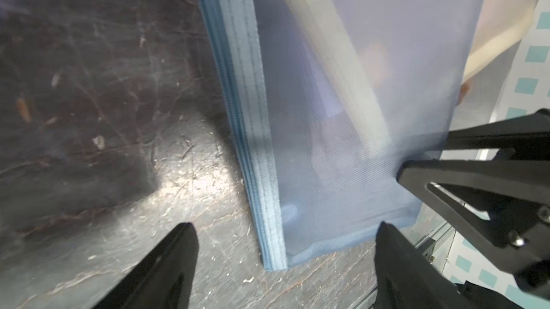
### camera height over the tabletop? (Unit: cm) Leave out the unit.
10.7

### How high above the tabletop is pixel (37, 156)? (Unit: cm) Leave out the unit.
0.0

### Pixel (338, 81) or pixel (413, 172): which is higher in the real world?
pixel (413, 172)

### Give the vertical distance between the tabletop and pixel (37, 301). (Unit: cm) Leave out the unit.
0.0

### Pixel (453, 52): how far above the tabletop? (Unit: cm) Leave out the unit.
5.7

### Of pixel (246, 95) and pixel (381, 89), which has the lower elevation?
pixel (246, 95)

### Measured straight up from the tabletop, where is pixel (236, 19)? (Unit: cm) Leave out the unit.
2.4

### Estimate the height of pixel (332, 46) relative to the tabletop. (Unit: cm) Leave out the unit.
3.4

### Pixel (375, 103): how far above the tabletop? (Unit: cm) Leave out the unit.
4.0

